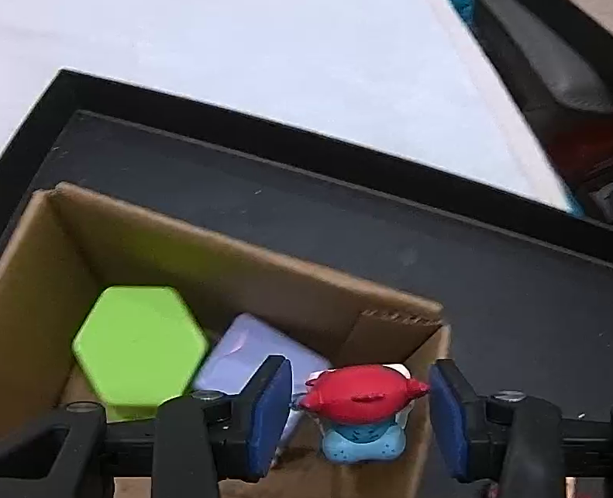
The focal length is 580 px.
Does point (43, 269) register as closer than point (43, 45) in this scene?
Yes

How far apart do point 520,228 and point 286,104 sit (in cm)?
15.2

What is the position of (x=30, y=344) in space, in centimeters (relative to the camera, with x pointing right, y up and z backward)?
(-10.6, -3.6, -20.1)

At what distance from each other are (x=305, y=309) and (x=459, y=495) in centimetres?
12.3

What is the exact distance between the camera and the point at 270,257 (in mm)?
184

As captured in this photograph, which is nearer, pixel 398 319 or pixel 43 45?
pixel 398 319

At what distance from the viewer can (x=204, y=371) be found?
211 mm

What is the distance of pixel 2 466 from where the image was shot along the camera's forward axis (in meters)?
0.076

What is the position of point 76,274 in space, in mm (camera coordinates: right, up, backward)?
(-94, -11, -223)

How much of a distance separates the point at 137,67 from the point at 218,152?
9.0 centimetres

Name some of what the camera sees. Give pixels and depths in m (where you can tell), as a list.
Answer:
- red-topped blue toy (363, 414): 0.124 m
- lavender block (243, 360)
- black tray (538, 278): 0.288 m
- white bench (111, 30): 0.354 m
- cardboard box (18, 278): 0.184 m
- green hexagonal block (139, 344): 0.203 m

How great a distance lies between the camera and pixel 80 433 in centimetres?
8.2

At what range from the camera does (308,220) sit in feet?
0.971

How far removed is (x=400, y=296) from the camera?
18.1 centimetres

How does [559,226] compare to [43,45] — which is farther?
[43,45]

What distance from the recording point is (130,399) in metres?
0.195

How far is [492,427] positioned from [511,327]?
0.195 metres

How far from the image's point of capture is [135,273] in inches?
8.72
